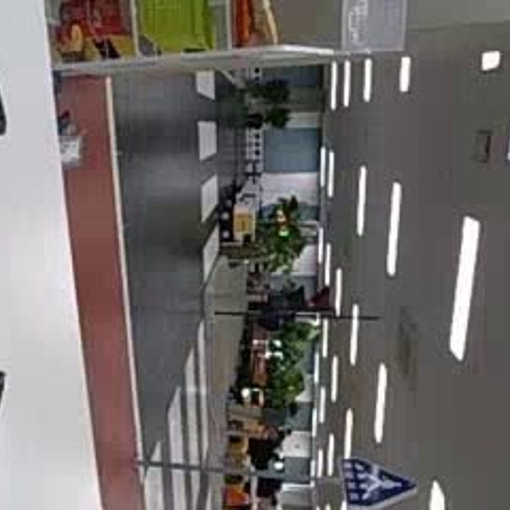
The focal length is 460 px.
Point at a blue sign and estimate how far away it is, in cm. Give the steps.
Position in the image: (379, 487)
Opposite edges: (345, 484), (415, 484)
Size in pixels = 415 − 345 = 70 px
True size ≈ 44.6 cm
Depth = focal length × true size / size in pixels = 460 × 44.6 / 70 = 293.1 cm
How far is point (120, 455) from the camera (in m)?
3.213
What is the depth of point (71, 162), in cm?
212.2
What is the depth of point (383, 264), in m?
6.861
